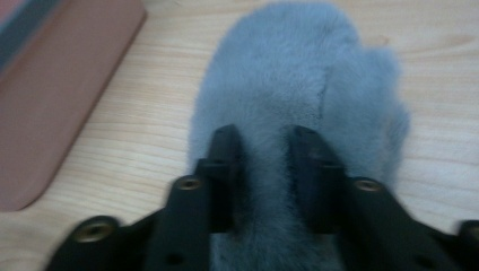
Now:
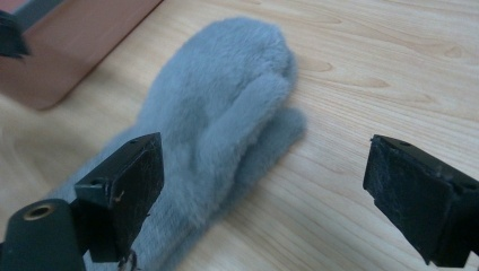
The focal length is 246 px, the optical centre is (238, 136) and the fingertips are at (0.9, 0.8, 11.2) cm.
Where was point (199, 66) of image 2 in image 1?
[263, 76]
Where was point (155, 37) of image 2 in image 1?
[147, 72]
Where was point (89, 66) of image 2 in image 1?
[69, 135]
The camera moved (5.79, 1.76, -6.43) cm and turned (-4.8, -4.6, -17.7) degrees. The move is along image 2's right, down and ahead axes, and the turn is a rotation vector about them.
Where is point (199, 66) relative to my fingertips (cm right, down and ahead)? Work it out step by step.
Match in image 1: (263, 76)
Lens distortion: small
With the camera's turn undone = (263, 76) rotated by (4.8, 4.6, 17.7) degrees = (305, 67)
Parallax in x = 305 - 199 = 106 px
Pixels from centre = 305 - 238 = 67 px
Depth = (focal length * move right - pixels from centre * move ahead) / parallax = (246 * 5.79 - 67 * (-6.43)) / 106 = (1424.34 - (-430.81)) / 106 = 1855.15 / 106 = 17.5 cm
Right of the camera = (x - centre x) * depth / focal length = (199 - 238) * 17.5 / 246 = -2.8 cm
Down from the camera = (y - centre y) * depth / focal length = (66 - 136) * 17.5 / 246 = -5.0 cm
Offset = (right, down, depth) - fingertips = (-2.8, -5.0, 17.5) - (0.9, 0.8, 11.2) = (-3.7, -5.8, 6.3) cm
Between the fingers? no
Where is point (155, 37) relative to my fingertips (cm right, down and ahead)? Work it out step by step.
Match in image 1: (147, 72)
Lens distortion: small
With the camera's turn undone = (147, 72) rotated by (4.8, 4.6, 17.7) degrees = (193, 29)
Parallax in x = 193 - 155 = 38 px
Pixels from centre = 193 - 238 = -45 px
Depth = (focal length * move right - pixels from centre * move ahead) / parallax = (246 * 5.79 - (-45) * (-6.43)) / 38 = (1424.34 - 289.35) / 38 = 1134.99 / 38 = 29.9 cm
Right of the camera = (x - centre x) * depth / focal length = (155 - 238) * 29.9 / 246 = -10.1 cm
Down from the camera = (y - centre y) * depth / focal length = (37 - 136) * 29.9 / 246 = -12.0 cm
Offset = (right, down, depth) - fingertips = (-10.1, -12.0, 29.9) - (0.9, 0.8, 11.2) = (-11.0, -12.8, 18.7) cm
Between the fingers? no
